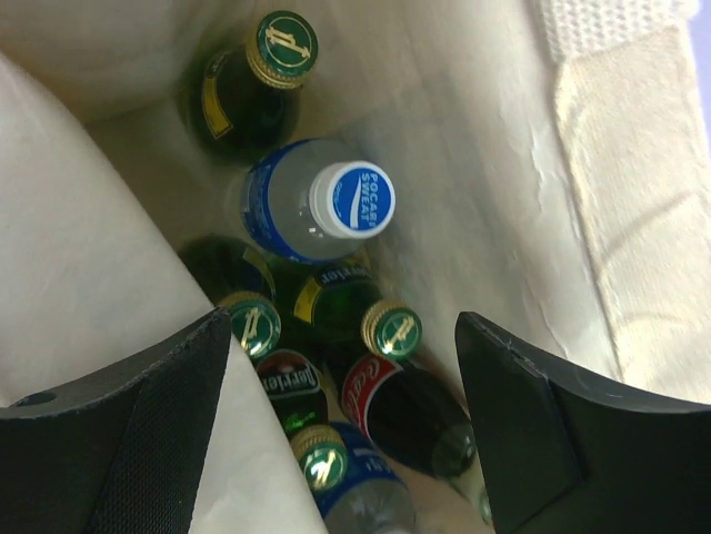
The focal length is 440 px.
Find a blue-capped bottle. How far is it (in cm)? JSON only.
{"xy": [314, 200], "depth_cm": 17.7}
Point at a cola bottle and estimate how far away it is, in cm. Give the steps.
Location: (396, 401)
Edges: (368, 436), (428, 371)
Size in the image = sqrt((428 - 368)^2 + (436 - 371)^2) = 88 px
Real size ≈ 5.1 cm
Depth = focal length * real size / size in the image = 440 * 5.1 / 88 = 25.5 cm
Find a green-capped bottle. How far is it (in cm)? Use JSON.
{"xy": [242, 99], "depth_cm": 21.1}
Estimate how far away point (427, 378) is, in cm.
25.0
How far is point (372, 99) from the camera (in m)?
0.192
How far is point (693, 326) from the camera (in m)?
0.117
